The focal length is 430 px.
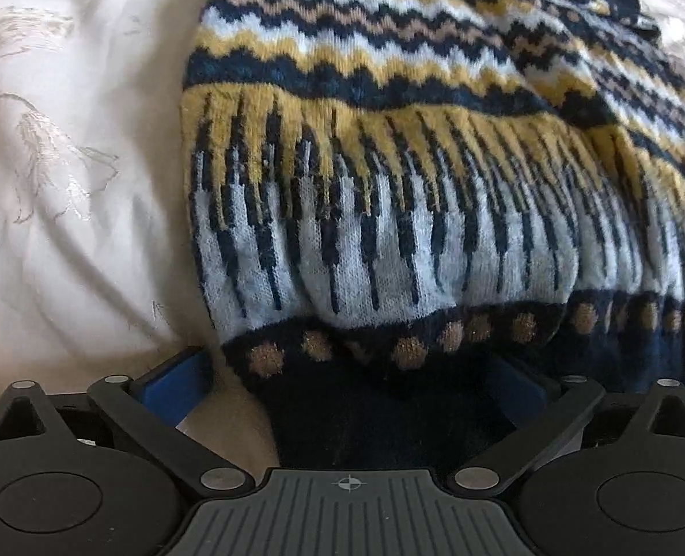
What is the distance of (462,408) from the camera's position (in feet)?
0.408

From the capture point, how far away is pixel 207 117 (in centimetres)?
12.4

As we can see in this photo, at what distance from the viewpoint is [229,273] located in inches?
4.38

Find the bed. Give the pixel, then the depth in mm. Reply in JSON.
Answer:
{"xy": [37, 100], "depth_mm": 107}

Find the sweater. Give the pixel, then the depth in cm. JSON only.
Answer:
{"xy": [411, 129], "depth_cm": 14.1}

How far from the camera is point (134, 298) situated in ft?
0.354

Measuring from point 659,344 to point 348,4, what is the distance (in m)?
0.208

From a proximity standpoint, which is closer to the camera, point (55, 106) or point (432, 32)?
point (55, 106)

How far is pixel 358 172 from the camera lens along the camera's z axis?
127 millimetres

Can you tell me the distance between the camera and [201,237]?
111mm

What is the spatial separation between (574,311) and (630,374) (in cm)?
4.3

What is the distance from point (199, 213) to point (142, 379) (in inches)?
1.86

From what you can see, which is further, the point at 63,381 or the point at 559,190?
the point at 559,190

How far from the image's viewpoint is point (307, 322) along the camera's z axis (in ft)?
0.385

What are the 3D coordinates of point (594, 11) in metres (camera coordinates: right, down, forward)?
(0.203, -0.210, 0.249)

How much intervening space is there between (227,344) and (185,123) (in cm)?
6.9

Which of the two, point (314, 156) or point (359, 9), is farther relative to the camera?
point (359, 9)

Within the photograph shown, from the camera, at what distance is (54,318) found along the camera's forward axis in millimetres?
99

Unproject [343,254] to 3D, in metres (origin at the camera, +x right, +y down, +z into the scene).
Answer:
(0.000, -0.007, 0.117)
